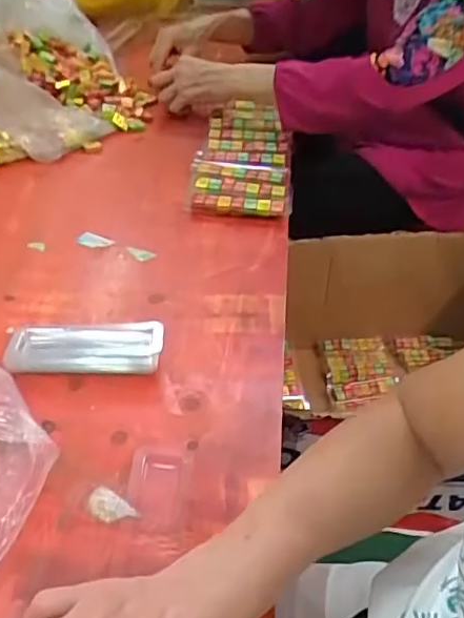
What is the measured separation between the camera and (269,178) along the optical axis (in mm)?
804

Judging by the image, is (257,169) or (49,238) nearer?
(49,238)

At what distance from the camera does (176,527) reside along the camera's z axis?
0.44 meters

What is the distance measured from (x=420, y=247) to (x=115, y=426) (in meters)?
0.78

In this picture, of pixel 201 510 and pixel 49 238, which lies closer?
pixel 201 510

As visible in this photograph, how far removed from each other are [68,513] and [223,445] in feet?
0.44

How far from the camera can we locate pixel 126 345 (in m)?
0.54

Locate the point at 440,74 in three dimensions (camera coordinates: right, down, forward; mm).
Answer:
(292, -330, 859)

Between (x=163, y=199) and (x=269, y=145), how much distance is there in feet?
0.62

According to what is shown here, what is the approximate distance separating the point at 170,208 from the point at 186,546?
464 mm

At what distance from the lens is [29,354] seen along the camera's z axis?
0.53 meters

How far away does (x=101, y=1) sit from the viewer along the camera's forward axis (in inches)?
51.73

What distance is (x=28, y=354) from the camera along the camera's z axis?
534mm

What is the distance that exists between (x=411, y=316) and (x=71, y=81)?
0.74m

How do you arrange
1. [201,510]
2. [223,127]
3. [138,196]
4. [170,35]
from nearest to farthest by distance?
[201,510], [138,196], [223,127], [170,35]

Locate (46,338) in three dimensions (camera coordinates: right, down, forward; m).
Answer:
(-0.172, 0.028, 0.548)

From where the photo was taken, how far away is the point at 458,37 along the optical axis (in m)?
0.85

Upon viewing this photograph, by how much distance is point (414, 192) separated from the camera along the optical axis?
110.2cm

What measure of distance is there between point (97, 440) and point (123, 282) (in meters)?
0.21

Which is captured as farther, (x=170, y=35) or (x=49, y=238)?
(x=170, y=35)

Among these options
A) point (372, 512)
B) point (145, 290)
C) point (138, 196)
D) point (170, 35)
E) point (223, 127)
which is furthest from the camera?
point (170, 35)

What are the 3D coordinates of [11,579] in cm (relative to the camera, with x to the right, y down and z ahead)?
(-15.2, 18.6, 39.9)

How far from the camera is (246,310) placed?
2.075 ft
